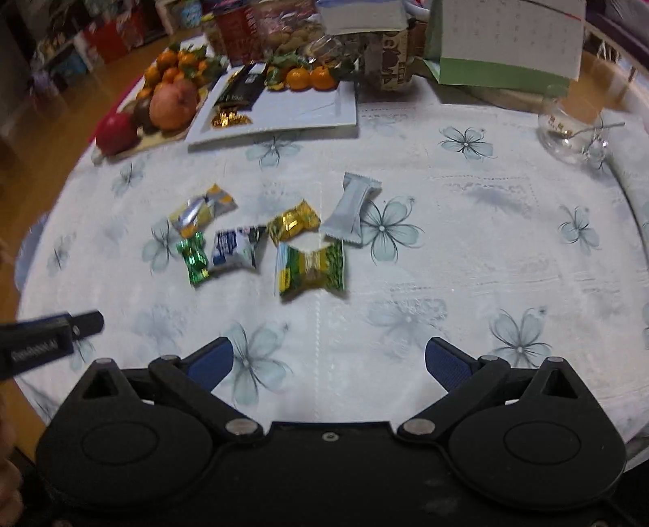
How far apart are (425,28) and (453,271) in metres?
0.37

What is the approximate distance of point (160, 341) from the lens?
27.7cm

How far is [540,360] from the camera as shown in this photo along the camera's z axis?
23.0cm

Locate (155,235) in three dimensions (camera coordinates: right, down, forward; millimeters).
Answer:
(-225, -39, 338)

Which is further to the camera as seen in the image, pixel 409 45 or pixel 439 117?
pixel 439 117

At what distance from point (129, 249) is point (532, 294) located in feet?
1.57

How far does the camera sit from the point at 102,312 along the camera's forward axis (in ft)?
0.98

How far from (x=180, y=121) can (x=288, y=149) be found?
0.688ft

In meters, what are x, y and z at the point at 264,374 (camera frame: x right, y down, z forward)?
(-0.061, 0.097, 0.255)

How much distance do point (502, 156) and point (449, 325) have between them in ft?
0.81

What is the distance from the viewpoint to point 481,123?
37.1 cm

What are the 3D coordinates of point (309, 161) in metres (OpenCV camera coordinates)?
(-0.029, -0.129, 0.359)

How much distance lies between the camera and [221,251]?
0.29 metres

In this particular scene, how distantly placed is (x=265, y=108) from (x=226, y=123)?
0.213 feet

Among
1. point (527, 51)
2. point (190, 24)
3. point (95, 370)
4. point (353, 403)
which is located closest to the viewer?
point (95, 370)

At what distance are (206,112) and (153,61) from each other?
184.1cm

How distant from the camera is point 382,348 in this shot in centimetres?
25.6

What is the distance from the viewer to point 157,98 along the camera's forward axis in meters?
0.37

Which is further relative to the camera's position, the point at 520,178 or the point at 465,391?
the point at 520,178

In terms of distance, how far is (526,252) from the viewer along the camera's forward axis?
279 millimetres

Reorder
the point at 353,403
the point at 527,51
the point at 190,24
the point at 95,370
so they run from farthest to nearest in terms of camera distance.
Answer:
the point at 190,24 > the point at 527,51 > the point at 353,403 > the point at 95,370

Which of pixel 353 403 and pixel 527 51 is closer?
pixel 353 403

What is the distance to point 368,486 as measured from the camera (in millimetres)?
42
